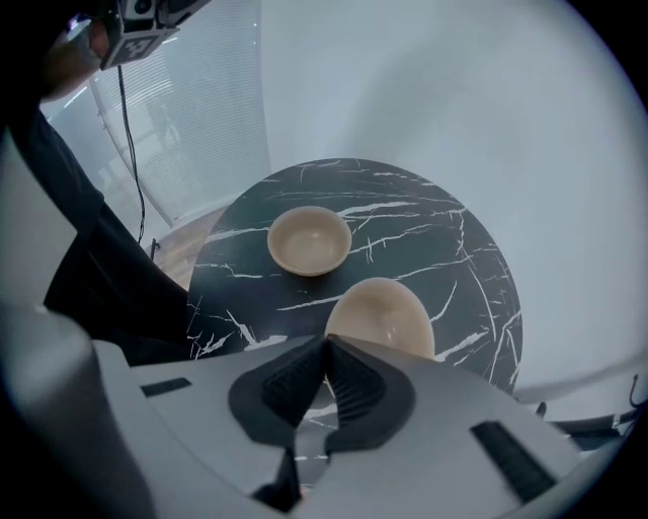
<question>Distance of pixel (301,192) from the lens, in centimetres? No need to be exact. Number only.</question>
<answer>34</answer>
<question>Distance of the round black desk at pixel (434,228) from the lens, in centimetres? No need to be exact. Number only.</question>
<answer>32</answer>
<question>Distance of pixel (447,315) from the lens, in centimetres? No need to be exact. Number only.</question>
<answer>22</answer>
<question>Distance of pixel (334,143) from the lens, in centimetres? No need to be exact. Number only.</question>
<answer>75</answer>
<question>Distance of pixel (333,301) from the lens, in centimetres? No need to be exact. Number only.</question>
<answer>22</answer>
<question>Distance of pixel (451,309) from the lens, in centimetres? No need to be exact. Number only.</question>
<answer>22</answer>
